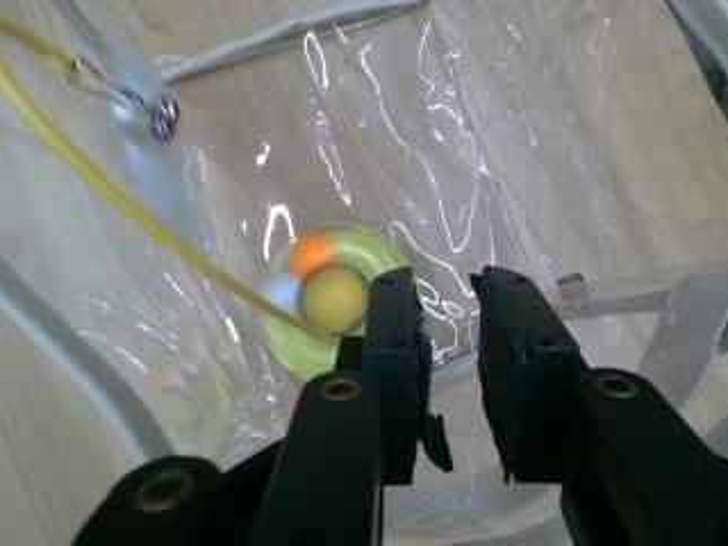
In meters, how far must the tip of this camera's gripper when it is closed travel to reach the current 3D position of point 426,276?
0.21

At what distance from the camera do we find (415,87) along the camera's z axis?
33.1 centimetres

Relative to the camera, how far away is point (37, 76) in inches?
12.38

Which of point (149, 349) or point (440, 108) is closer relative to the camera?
point (149, 349)

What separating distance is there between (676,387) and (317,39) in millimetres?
293

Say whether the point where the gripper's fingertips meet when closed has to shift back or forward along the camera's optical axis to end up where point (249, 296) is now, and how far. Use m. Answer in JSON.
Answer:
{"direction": "forward", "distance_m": 0.190}

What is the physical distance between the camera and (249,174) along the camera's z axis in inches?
12.45

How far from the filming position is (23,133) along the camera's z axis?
1.017 feet

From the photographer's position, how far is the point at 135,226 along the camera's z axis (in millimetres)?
308

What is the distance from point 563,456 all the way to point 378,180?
0.26 meters

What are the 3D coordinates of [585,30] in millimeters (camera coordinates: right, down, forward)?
(162, -177, 347)

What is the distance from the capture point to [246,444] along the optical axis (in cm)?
29.8

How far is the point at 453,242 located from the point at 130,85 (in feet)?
0.74

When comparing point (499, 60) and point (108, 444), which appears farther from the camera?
point (499, 60)

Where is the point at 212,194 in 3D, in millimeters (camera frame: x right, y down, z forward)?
(-92, -48, 313)

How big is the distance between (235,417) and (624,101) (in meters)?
0.34

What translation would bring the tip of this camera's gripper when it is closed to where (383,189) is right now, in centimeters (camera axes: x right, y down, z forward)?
(-0.5, -6.0, 21.0)

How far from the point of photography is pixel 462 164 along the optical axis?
1.073 feet

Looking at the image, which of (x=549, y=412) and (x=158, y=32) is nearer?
(x=549, y=412)

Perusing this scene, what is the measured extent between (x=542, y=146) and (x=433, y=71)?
91 mm

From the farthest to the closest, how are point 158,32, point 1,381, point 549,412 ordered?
point 158,32 > point 1,381 > point 549,412

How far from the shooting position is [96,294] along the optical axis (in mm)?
302

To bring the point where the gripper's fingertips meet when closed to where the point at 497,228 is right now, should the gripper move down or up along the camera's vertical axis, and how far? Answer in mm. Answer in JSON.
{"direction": "up", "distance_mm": 36}

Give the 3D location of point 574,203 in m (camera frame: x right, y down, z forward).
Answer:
(0.146, -0.048, 0.330)

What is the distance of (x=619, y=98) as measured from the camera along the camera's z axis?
342mm

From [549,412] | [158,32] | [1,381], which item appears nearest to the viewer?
[549,412]

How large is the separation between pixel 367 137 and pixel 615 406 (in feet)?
0.92
